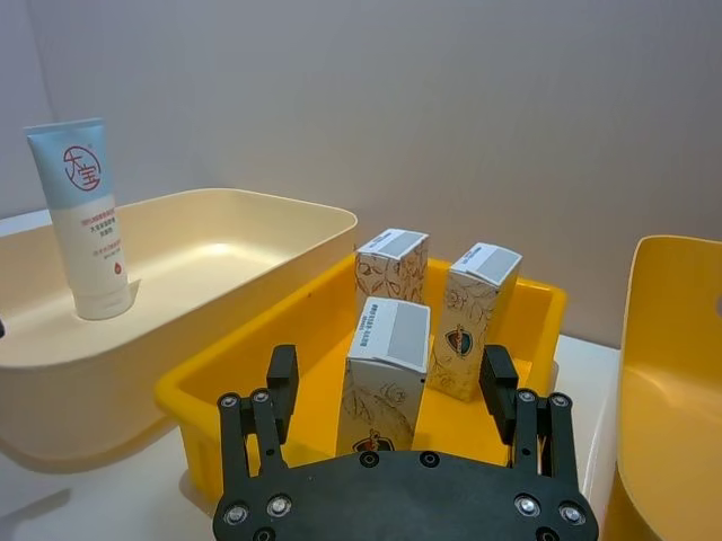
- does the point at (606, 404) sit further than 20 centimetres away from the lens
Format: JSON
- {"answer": true}
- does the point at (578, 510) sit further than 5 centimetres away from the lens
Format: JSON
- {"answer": true}
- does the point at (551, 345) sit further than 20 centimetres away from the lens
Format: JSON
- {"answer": true}
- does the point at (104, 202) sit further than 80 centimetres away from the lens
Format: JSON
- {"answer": false}
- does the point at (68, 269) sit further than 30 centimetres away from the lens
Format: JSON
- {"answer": true}
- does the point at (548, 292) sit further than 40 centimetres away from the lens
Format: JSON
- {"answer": false}
